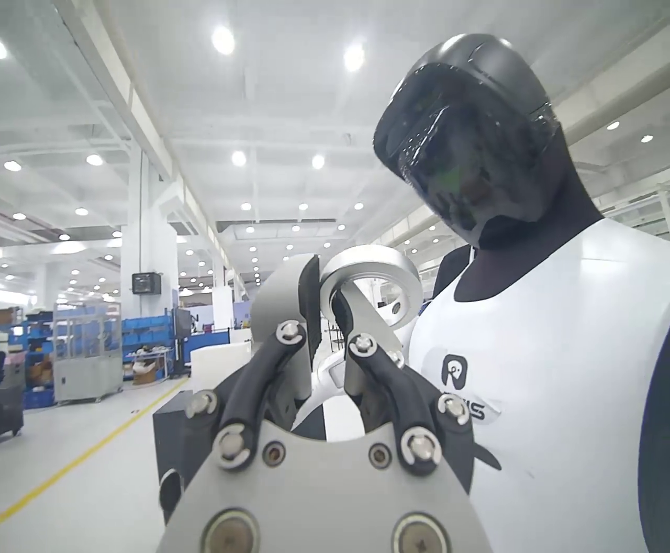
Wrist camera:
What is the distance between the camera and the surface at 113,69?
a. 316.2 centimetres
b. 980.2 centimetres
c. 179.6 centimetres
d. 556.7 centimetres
a
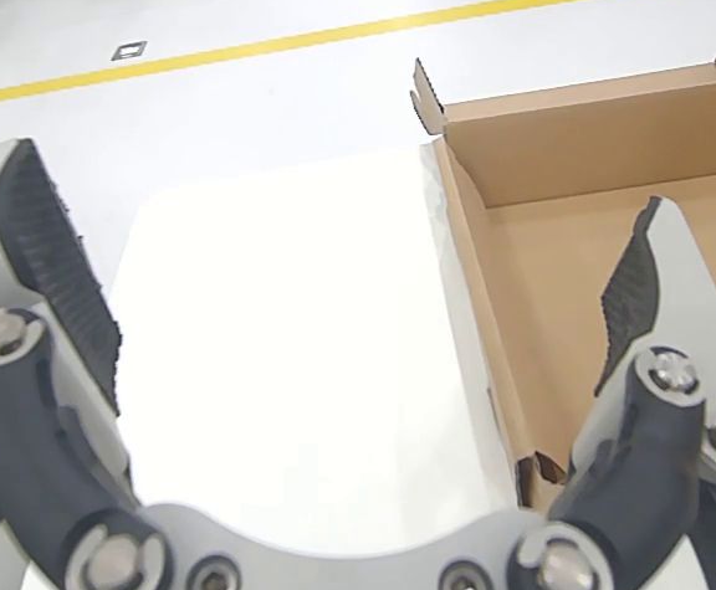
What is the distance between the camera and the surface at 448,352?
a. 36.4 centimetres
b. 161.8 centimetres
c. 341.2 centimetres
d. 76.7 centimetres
a
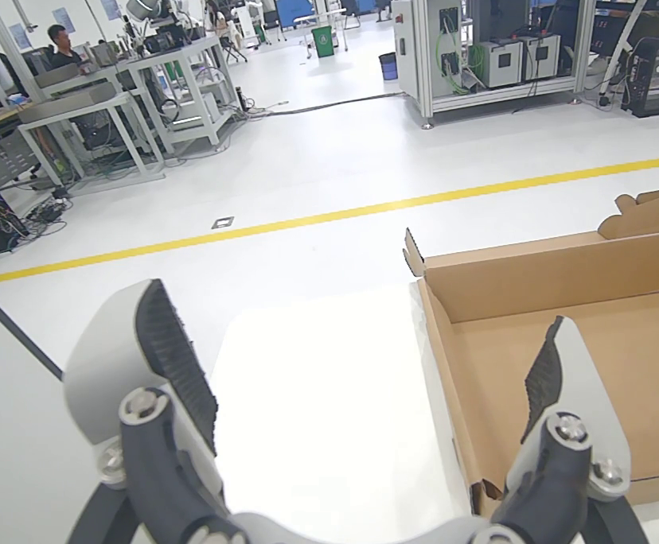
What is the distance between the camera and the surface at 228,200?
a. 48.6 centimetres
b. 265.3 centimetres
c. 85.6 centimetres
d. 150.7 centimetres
b
